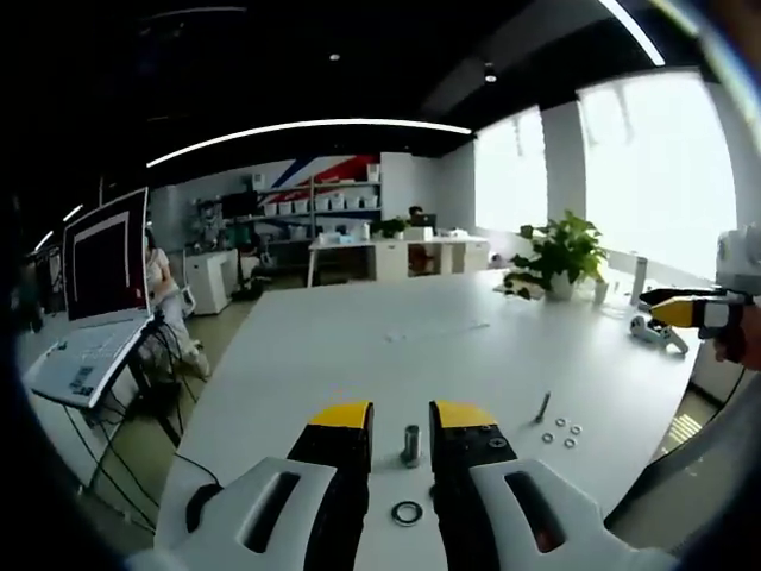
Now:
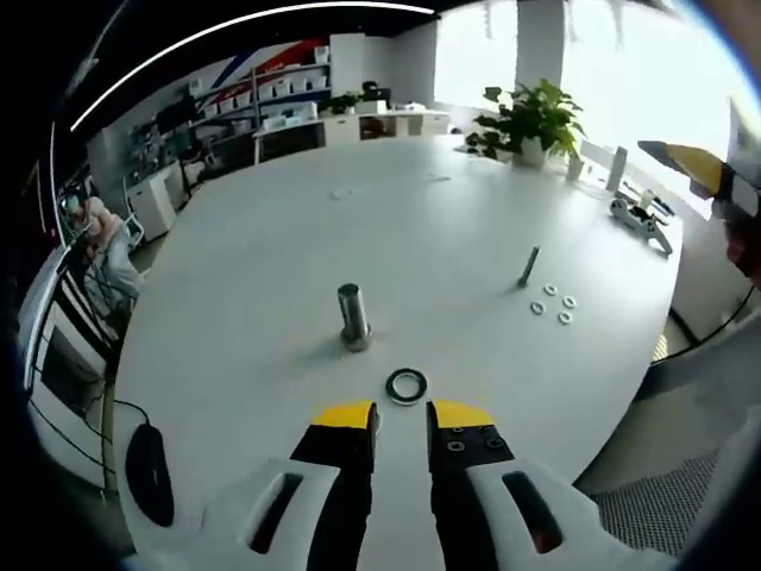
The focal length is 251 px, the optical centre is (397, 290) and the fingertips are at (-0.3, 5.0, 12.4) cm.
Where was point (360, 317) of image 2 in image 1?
[417, 446]
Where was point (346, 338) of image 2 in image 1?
[404, 458]
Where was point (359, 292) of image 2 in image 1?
[419, 431]
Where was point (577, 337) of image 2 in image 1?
[578, 455]
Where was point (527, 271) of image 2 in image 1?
[541, 411]
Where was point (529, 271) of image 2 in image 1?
[543, 411]
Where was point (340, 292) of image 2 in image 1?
[407, 430]
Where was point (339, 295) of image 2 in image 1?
[406, 432]
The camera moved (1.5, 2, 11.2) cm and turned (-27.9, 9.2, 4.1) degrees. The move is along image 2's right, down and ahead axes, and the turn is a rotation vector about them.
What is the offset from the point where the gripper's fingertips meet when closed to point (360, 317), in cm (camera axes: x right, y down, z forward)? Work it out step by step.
Match in image 1: (417, 446)
Lens distortion: too large to triangulate
Estimated depth ≈ 21.1 cm
Right of the camera = (x − centre x) × depth / focal length = (360 − 397) × 21.1 / 251 = -3.1 cm
Down from the camera = (y − centre y) × depth / focal length = (317 − 290) × 21.1 / 251 = 2.3 cm
From the fingertips = (right, down, depth) − fingertips = (-3.1, 2.3, 21.1) − (-0.3, 5.0, 12.4) = (-2.8, -2.7, 8.7) cm
Is that point where the fingertips would close? no
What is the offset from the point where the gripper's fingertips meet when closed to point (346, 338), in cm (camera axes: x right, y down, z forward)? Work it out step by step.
Match in image 1: (404, 458)
Lens distortion: too large to triangulate
Estimated depth ≈ 22.8 cm
Right of the camera ≈ -4.7 cm
Down from the camera ≈ 4.5 cm
From the fingertips = (right, down, depth) − fingertips = (-4.7, 4.5, 22.8) − (-0.3, 5.0, 12.4) = (-4.4, -0.5, 10.4) cm
Is that point where the fingertips would close? no
